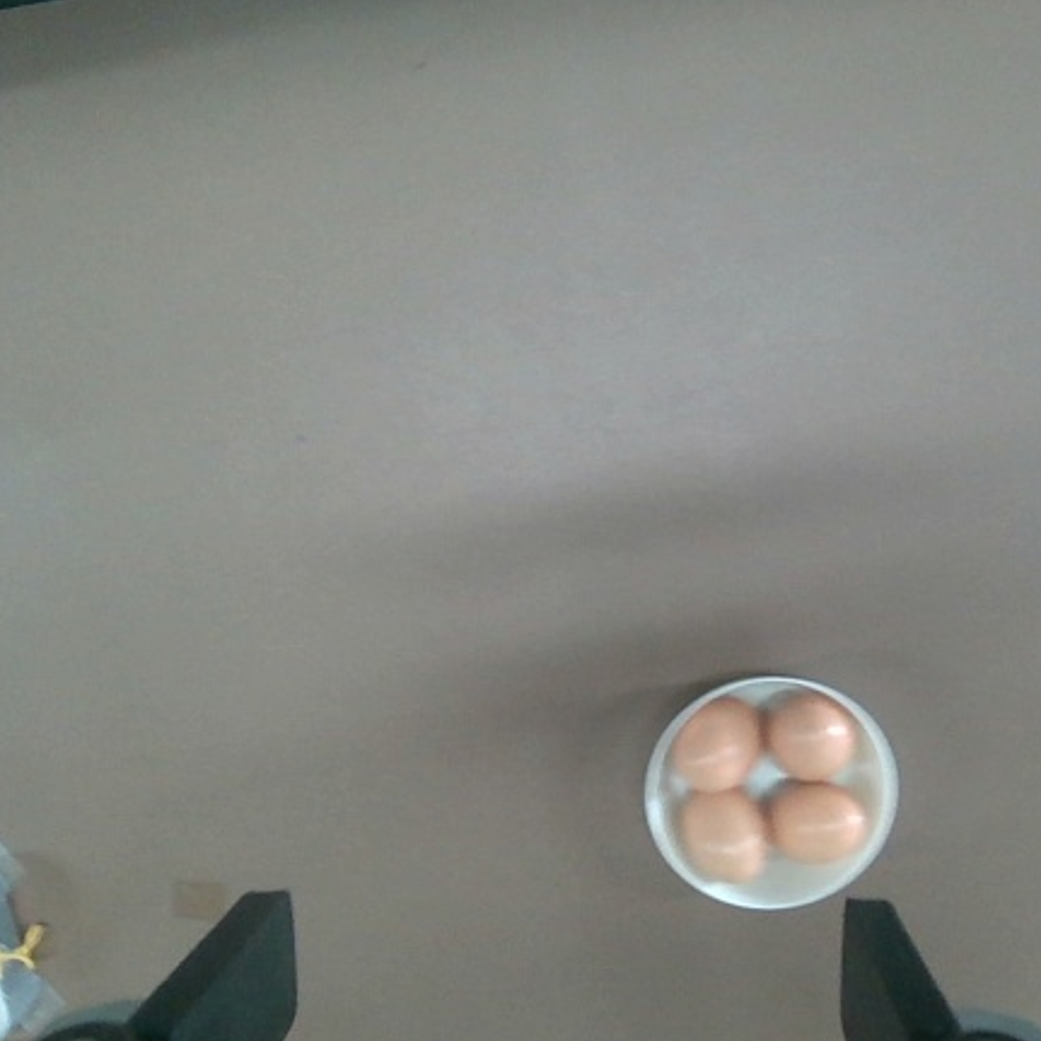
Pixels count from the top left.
### How far back from the lens is the small oval orange-brown egg located at (817, 817)? A rough figure will do.
about 46 cm

### What would you say the width of the bowl is? A rough figure will do.
about 12 cm

### Tell me the distance between the bowl located at (786, 882) and the small oval orange-brown egg located at (817, 817). A rough figure will do.
about 4 cm

### I'm wondering whether the small oval orange-brown egg located at (817, 817) is less wide than 10 cm.
yes

